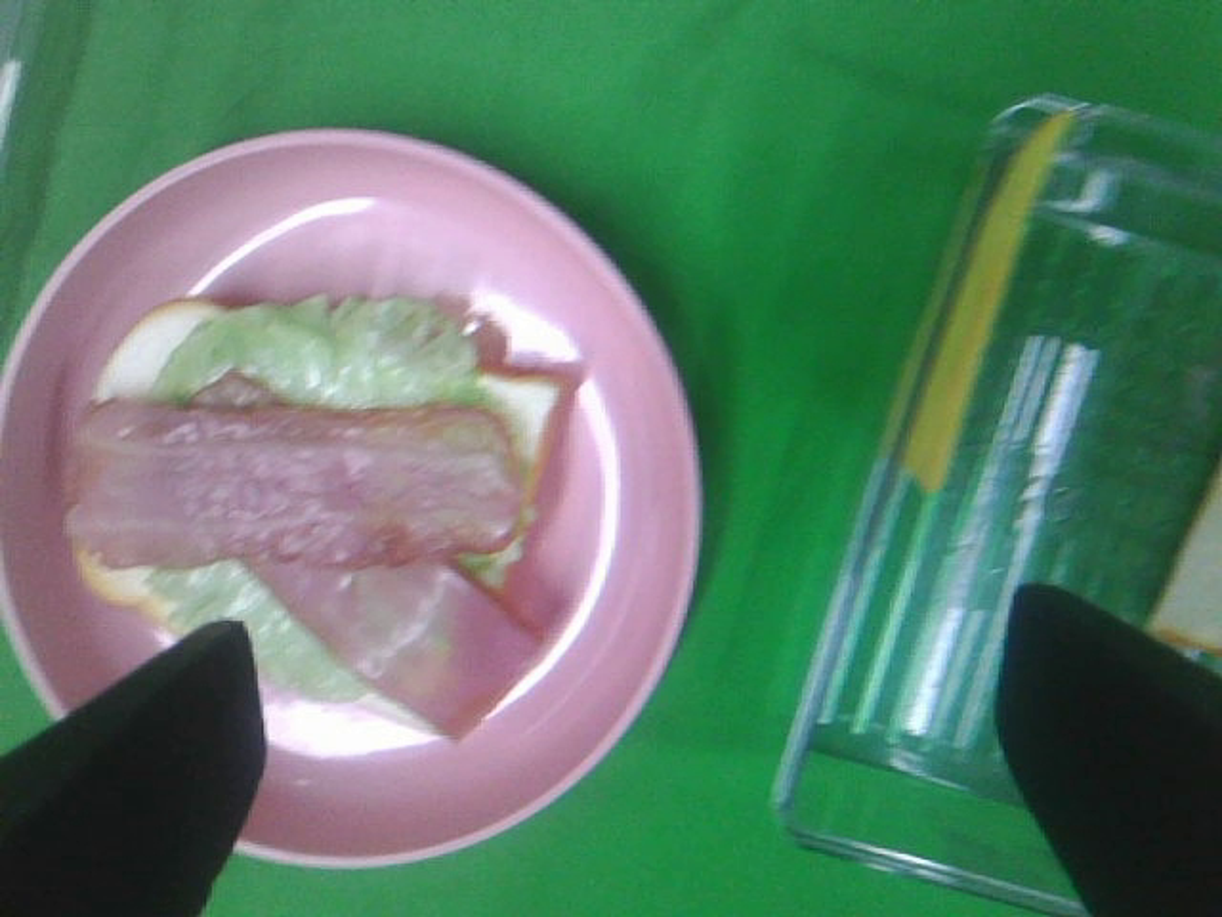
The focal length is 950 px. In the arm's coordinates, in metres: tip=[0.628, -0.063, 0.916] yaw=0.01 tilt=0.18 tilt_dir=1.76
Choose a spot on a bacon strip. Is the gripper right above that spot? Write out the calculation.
Bacon strip: pixel (270, 482)
Spot straight below the gripper: (615, 421)
Error right in the image ≈ -0.098 m
Error up in the image ≈ -0.015 m
Image right, in the arm's axes = (cos(yaw), sin(yaw)) = (cos(0.01), sin(0.01)) = (1.000, 0.010)
Image up, in the arm's axes = (-sin(yaw), cos(yaw)) = (-0.010, 1.000)
Move = error right × image right + error up × image up = -0.098 × (1.000, 0.010) + (-0.015) × (-0.010, 1.000) = (-0.098, -0.016) m
Goal = tip + move = (0.628, -0.063) + (-0.098, -0.016) = (0.530, -0.079) m
Distance to move = √((-0.098)² + (-0.016)²) = 0.099 m
Lined up (within 0.02 m)? 0.099 ≥ 0.02, so no
